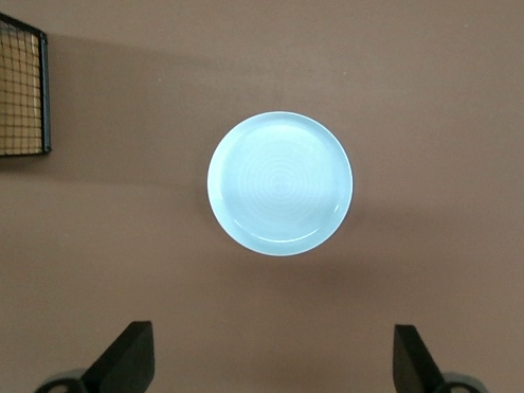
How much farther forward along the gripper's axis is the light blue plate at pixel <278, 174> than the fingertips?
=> 37.5 centimeters
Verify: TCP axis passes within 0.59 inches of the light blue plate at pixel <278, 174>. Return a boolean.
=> False
